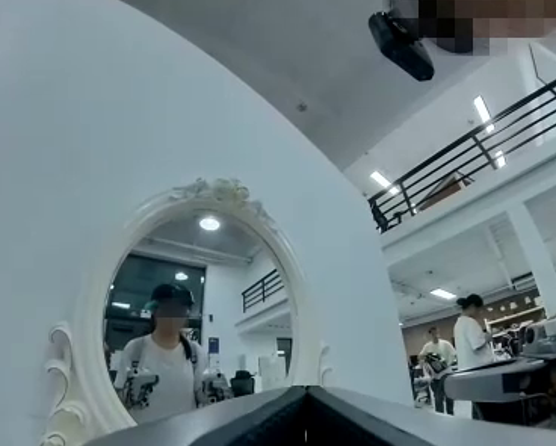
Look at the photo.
Operator: how far between pixel column 503, row 213 and pixel column 286, row 265
Answer in m. Tell me briefly.
Robot: Measured point to point, pixel column 503, row 213 and pixel column 286, row 265 are 2.97 m apart.
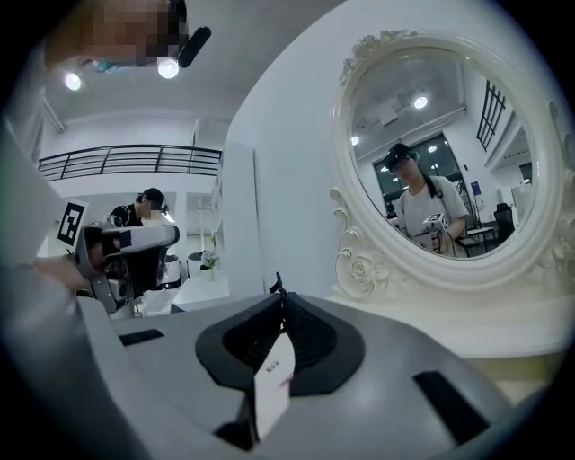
Operator: how far between pixel column 176, row 216 and pixel column 301, row 148
Answer in m. Tell me briefly.
Robot: Measured point to point, pixel column 176, row 216 and pixel column 301, row 148 are 2.94 m apart.
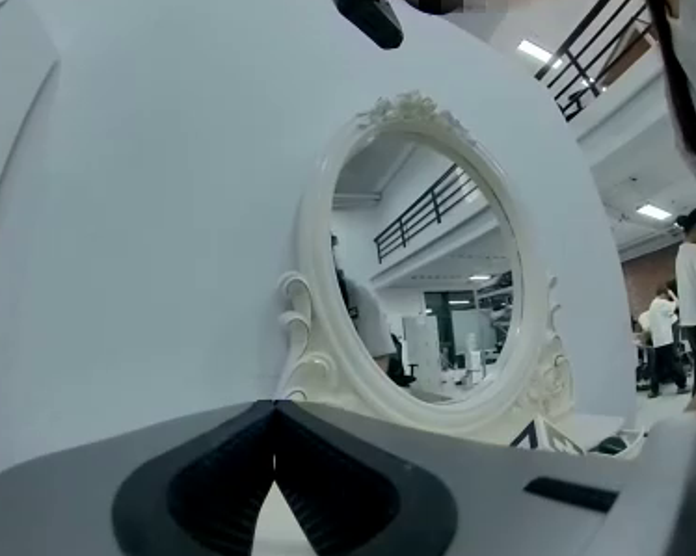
Operator: how far between pixel column 304, row 218 and pixel column 140, row 242
Answer in m. Tell me briefly.
Robot: Measured point to point, pixel column 304, row 218 and pixel column 140, row 242 are 0.31 m apart.
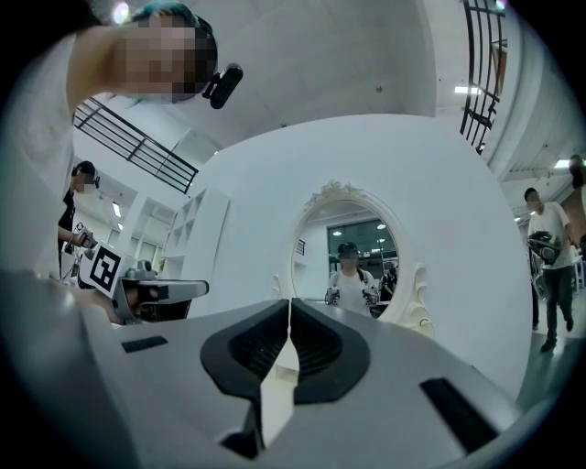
Operator: how far between pixel column 276, row 289 and pixel column 180, row 140
Answer in m. Tell me briefly.
Robot: Measured point to point, pixel column 276, row 289 and pixel column 180, row 140 are 5.01 m apart.
